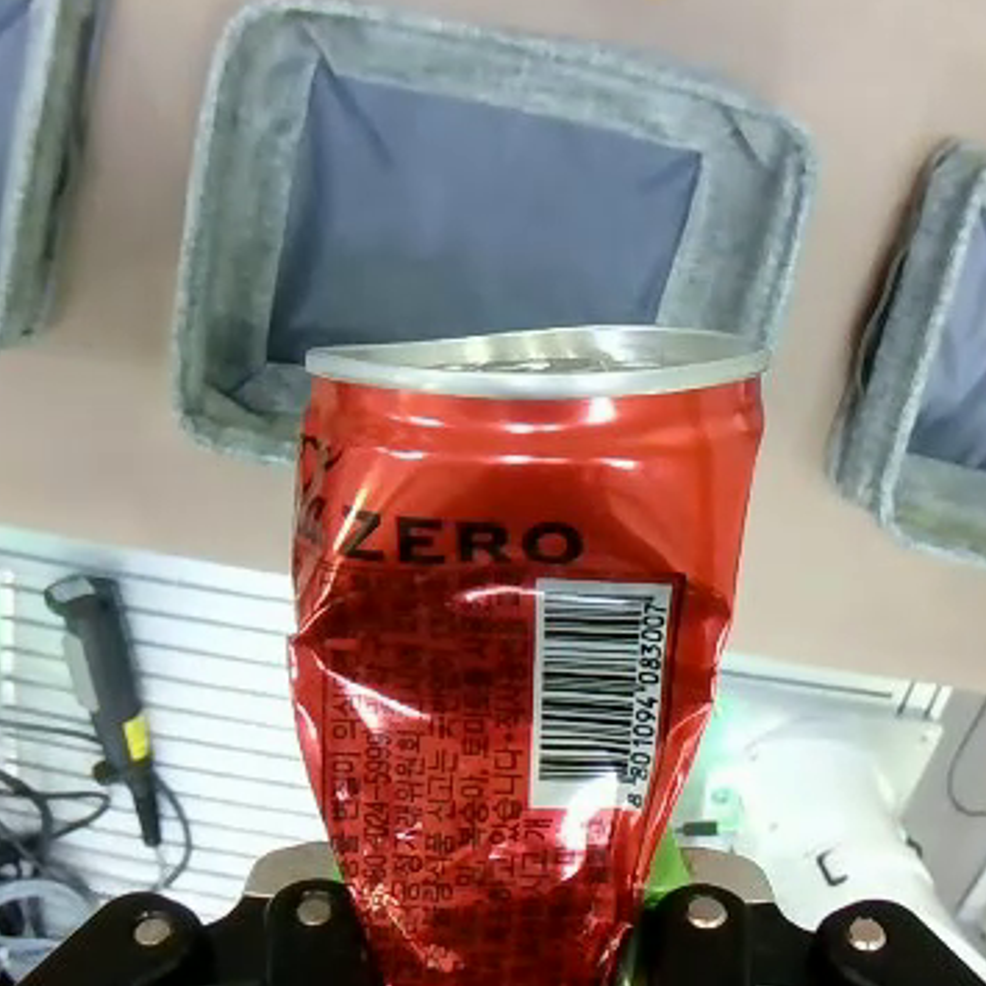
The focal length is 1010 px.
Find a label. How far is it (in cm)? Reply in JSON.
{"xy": [601, 631], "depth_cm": 9.5}
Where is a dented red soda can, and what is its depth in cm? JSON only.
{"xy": [520, 501], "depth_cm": 9.1}
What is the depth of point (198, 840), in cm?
87.2
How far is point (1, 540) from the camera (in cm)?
73.1
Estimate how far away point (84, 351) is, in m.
0.538
